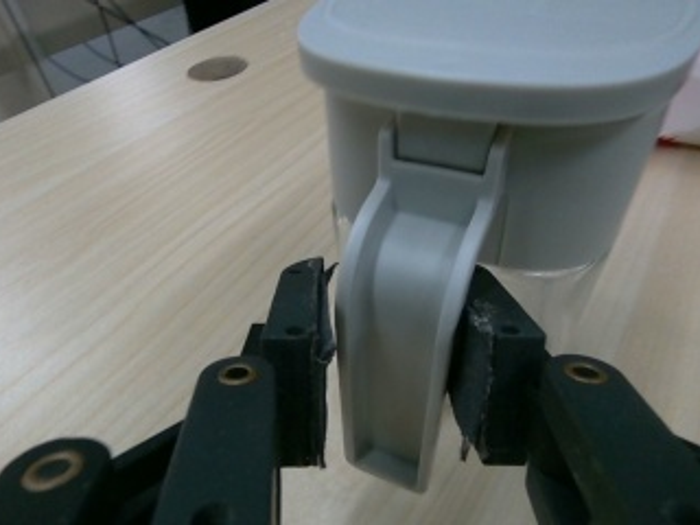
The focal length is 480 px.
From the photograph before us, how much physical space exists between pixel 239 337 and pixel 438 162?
0.126 meters

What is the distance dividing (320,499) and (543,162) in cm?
11.2

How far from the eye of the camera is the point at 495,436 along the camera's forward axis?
0.078m

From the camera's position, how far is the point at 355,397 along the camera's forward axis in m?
0.091

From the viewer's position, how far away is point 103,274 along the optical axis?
0.213m

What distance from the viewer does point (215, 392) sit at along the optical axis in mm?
66

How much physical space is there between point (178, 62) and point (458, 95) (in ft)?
1.291

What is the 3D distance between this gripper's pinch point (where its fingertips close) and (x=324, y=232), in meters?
0.114

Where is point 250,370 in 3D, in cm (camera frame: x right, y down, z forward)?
(-1.5, 1.6, 7.1)

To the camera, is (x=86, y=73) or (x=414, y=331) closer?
(x=414, y=331)

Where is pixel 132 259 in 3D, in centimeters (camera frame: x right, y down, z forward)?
(-10.1, -0.2, 22.0)

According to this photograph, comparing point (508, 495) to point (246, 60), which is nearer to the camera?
point (508, 495)

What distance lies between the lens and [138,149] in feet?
0.963

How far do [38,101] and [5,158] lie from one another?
1329mm

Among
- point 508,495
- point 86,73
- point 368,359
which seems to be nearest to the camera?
point 368,359

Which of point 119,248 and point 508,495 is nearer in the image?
point 508,495

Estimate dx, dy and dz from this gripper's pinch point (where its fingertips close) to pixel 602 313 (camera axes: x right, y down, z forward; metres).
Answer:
(0.087, 0.012, 0.066)

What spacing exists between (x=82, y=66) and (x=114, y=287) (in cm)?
186.6

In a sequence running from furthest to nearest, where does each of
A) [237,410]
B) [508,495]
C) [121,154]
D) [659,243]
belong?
[121,154]
[659,243]
[508,495]
[237,410]

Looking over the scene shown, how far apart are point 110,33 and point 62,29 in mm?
141

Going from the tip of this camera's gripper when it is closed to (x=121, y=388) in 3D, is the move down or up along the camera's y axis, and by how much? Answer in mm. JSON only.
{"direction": "down", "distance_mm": 38}

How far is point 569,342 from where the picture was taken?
17.2 cm

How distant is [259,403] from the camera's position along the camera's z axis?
0.064 m

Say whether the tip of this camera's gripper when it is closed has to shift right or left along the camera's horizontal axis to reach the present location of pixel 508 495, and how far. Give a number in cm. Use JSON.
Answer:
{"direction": "right", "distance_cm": 3.7}

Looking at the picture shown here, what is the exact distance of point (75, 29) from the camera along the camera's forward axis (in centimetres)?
133.2

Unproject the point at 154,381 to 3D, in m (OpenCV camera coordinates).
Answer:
(-0.071, 0.043, 0.171)

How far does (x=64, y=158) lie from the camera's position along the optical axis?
0.960 feet
